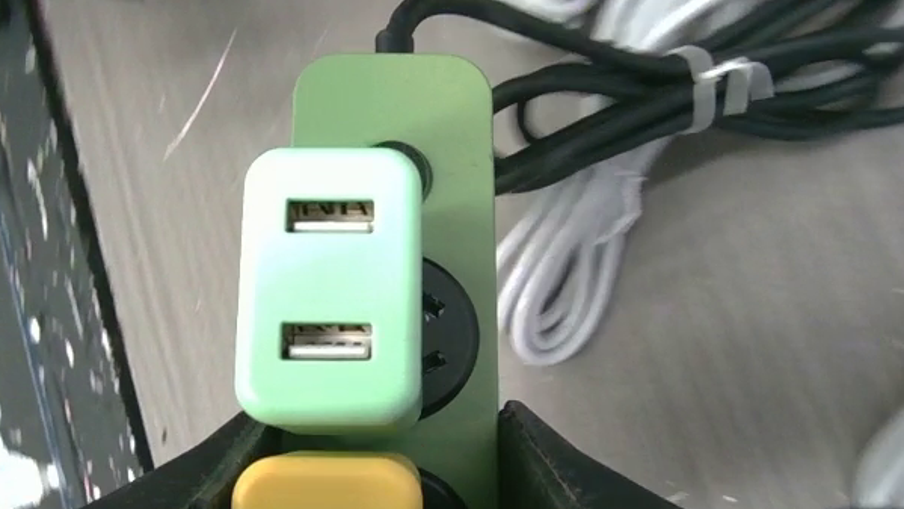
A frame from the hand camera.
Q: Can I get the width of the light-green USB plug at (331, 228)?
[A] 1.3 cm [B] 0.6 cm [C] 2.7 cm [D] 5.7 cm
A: C
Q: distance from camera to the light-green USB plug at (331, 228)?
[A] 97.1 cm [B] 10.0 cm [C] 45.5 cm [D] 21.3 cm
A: B
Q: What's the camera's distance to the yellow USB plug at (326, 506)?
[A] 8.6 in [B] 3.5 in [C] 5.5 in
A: B
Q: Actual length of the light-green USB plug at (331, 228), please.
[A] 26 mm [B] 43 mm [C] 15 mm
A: B
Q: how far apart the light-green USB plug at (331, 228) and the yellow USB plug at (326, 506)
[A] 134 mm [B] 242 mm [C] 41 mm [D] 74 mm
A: C
